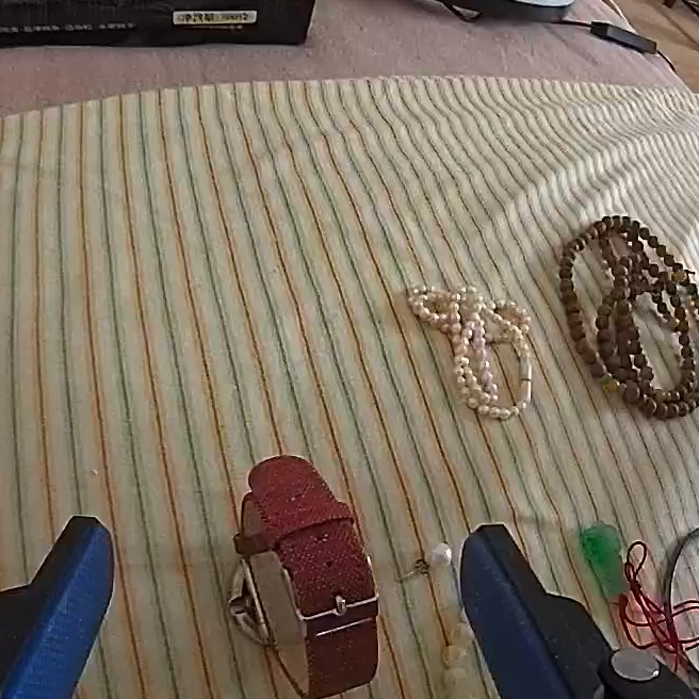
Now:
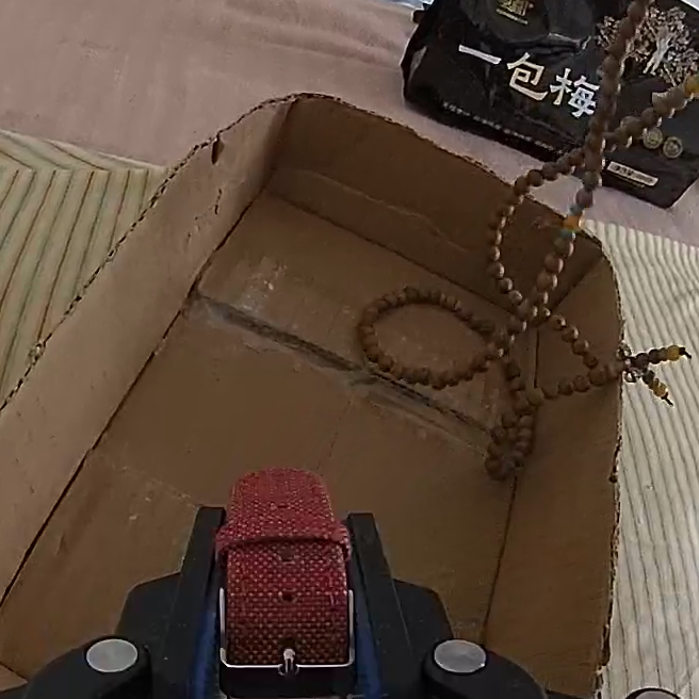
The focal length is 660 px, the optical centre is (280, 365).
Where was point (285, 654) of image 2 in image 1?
moved
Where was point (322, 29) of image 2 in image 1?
out of view
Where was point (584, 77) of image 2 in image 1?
out of view
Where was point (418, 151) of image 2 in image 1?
out of view
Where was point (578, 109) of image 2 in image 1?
out of view
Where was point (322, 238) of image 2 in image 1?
out of view
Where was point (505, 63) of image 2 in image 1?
out of view
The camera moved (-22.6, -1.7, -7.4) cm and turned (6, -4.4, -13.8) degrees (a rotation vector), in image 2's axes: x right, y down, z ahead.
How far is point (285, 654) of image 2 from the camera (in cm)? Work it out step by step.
Match in image 1: it moved, so can't triangulate
Depth by eye ~ 9.2 cm
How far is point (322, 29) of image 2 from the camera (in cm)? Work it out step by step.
Match in image 1: out of view, so can't triangulate
Depth by eye ~ 45.6 cm
